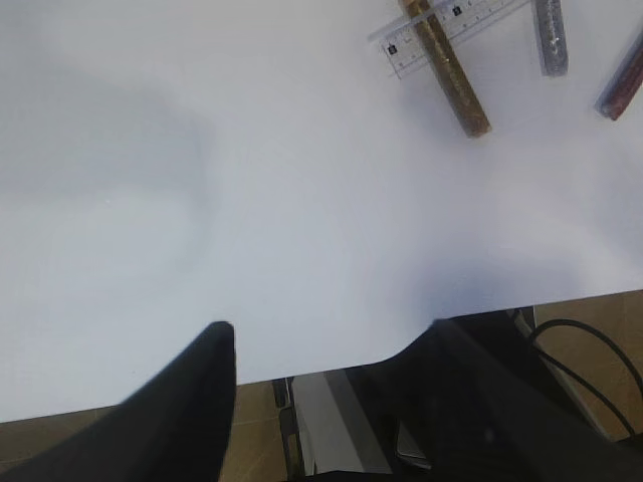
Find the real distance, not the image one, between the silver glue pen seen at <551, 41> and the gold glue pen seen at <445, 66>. 0.078 metres
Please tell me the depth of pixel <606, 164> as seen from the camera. 0.361 metres
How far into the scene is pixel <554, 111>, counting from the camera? 0.352 metres
